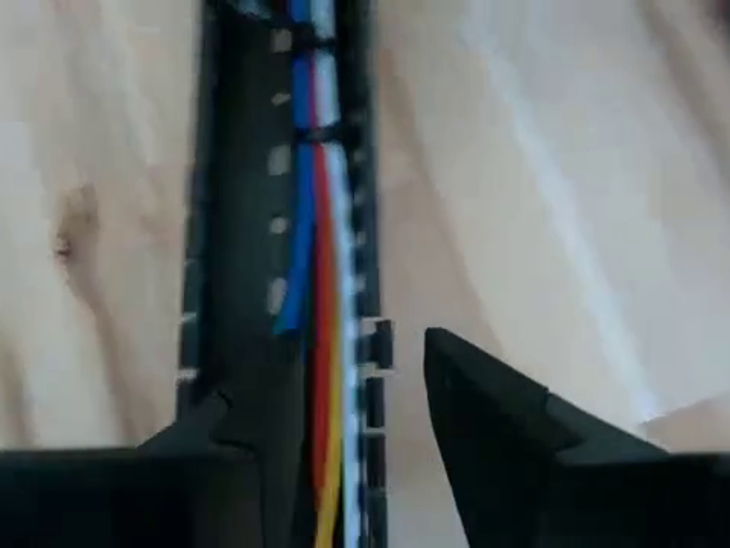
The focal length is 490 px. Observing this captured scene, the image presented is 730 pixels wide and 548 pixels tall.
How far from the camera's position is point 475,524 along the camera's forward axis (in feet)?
0.283

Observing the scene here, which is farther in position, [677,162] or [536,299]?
[677,162]

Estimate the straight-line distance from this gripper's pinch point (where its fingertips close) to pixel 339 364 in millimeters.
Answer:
20

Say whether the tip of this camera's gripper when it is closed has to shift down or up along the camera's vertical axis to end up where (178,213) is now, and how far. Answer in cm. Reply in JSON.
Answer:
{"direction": "up", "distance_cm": 4.0}

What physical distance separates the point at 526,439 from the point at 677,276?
157 mm

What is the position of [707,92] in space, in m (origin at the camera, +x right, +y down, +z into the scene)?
(0.140, -0.074, 0.212)

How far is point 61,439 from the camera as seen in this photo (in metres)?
0.150

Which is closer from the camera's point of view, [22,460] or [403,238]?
[22,460]

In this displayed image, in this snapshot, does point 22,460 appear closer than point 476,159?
Yes

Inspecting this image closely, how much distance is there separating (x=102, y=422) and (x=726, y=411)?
8.36 inches

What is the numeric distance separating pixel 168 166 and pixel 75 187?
0.110ft

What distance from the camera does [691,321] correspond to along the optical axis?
18.8 cm

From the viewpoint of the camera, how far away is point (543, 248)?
0.613ft

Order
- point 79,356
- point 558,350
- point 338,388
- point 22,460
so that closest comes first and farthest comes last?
point 22,460 < point 338,388 < point 79,356 < point 558,350

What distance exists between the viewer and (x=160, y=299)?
16.4 centimetres

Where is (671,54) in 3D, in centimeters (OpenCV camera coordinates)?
(12.7, -9.1, 21.4)

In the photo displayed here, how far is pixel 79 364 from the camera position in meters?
0.156

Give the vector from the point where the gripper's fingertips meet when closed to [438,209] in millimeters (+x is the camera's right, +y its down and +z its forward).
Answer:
(25, -42, 75)

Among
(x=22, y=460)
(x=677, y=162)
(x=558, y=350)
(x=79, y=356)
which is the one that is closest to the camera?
(x=22, y=460)

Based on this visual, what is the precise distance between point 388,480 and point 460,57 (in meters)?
0.162

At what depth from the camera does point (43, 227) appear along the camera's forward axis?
0.164m

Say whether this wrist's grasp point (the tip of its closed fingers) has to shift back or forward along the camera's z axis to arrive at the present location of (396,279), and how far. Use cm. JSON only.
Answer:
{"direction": "forward", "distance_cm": 6.7}

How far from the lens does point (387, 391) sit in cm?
16.7

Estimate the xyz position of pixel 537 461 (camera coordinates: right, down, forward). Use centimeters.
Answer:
(2.2, 2.4, 6.6)

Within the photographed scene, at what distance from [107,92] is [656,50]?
0.727 feet

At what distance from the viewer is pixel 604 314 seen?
0.605 ft

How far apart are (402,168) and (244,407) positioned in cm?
13.6
